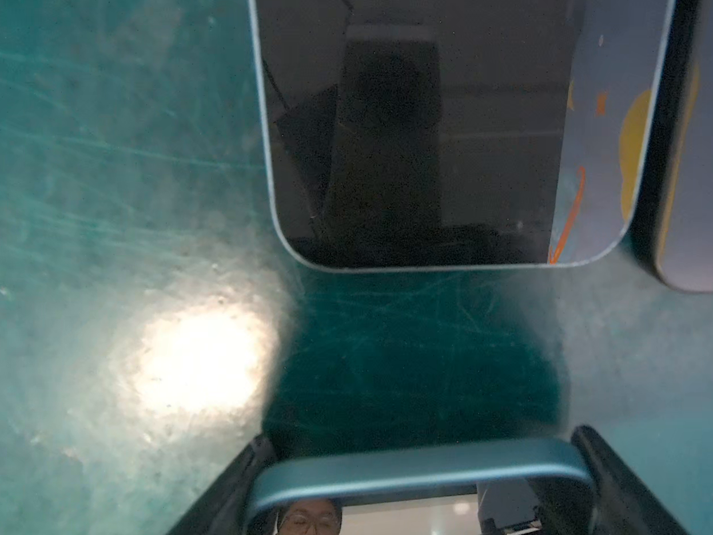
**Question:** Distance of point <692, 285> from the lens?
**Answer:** 7.5 centimeters.

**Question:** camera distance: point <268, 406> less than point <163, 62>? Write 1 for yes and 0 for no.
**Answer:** 0

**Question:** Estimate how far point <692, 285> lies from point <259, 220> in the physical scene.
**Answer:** Estimated: 9.4 centimeters.

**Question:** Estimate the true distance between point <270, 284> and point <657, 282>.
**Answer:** I'd say 8.8 centimeters.

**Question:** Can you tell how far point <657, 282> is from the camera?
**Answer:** Maybe 8.1 centimeters.

